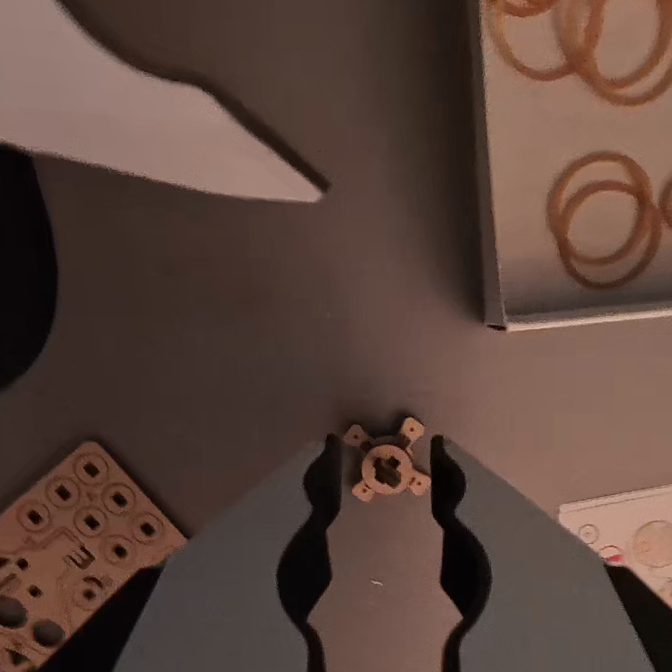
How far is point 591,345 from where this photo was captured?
0.184 meters

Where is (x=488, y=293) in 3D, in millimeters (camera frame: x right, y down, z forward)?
(42, -9, 176)

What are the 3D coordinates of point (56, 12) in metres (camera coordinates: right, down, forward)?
(-0.035, -0.039, 0.099)

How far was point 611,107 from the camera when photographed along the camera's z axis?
0.593ft

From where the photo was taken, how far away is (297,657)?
7.2 centimetres

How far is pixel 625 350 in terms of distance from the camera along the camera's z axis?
0.601 feet

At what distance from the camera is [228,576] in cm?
8.8

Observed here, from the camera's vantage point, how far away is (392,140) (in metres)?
0.187

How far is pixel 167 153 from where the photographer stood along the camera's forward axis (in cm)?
11.1

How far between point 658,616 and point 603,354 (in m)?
0.119

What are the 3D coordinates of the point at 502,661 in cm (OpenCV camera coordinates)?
(2.1, 4.0, 7.0)

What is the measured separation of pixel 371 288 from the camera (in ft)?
0.619

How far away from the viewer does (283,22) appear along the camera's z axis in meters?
0.188
